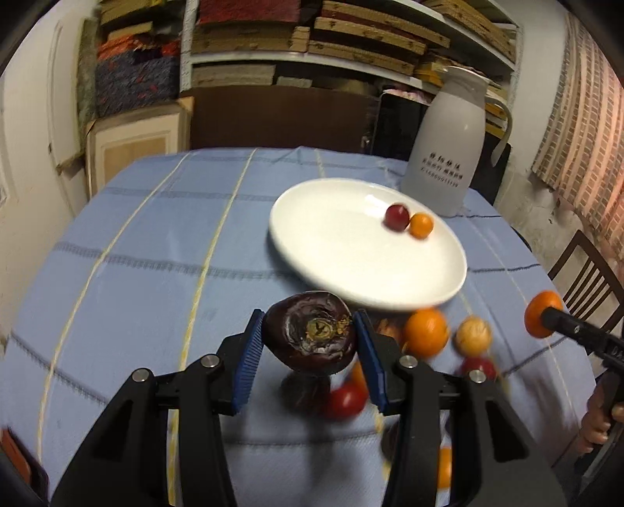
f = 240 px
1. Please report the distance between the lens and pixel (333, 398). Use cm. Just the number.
14.5
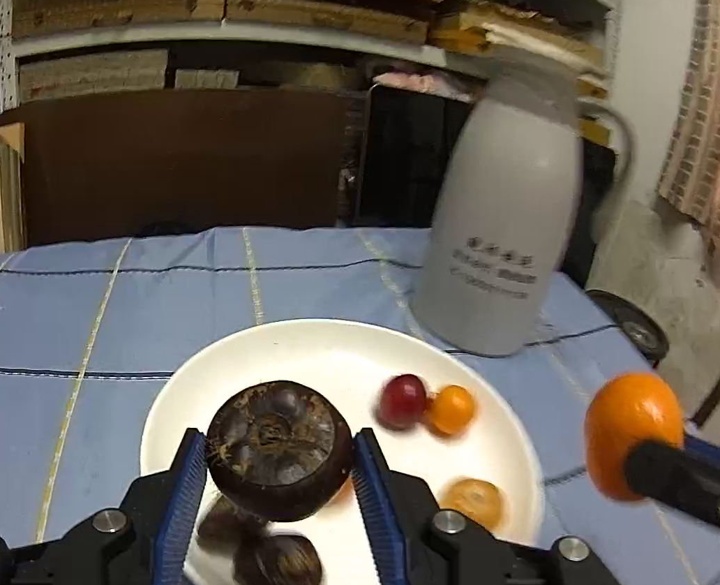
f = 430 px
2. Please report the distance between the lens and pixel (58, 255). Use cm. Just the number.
43.1
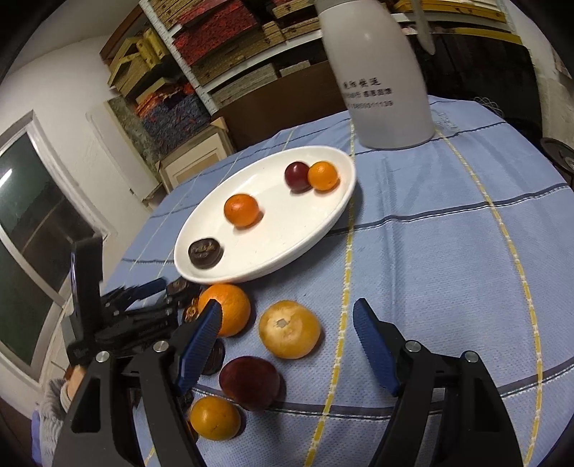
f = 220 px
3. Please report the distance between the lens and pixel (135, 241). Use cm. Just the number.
53.1
